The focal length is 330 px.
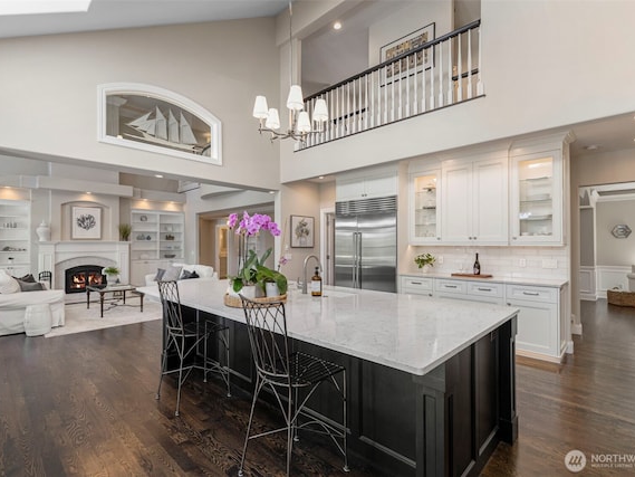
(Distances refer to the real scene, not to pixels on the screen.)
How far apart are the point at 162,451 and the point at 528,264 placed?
4.57 meters

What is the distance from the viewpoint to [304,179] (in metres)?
6.10

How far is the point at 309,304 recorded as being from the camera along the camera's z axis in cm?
266

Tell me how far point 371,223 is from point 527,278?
89.9 inches

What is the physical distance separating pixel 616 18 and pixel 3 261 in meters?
11.4

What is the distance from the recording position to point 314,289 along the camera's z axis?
9.83 feet

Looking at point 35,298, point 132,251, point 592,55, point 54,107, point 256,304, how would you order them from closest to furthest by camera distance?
point 256,304
point 592,55
point 54,107
point 35,298
point 132,251

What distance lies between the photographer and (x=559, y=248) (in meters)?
4.17

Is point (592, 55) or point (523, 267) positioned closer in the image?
point (592, 55)

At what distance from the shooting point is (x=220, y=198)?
955cm

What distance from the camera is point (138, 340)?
465 cm

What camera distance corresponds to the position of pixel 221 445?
2.22 meters

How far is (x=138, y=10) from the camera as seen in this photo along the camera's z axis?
4161 millimetres

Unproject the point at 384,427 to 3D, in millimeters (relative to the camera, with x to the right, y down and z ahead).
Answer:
(390, 1102, 1923)

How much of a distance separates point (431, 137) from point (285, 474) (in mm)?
4046

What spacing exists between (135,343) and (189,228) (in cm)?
691

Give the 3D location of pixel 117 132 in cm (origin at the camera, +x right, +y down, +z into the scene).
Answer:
(-273, -145, 441)

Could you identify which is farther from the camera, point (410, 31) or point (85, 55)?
point (410, 31)

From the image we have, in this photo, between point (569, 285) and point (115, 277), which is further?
point (115, 277)

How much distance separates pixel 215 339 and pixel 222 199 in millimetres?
6686

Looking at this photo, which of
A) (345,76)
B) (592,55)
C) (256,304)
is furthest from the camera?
(345,76)

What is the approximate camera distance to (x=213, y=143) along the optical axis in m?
5.50

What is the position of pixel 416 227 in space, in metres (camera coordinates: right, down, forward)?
(1.56, -0.17, 5.19)
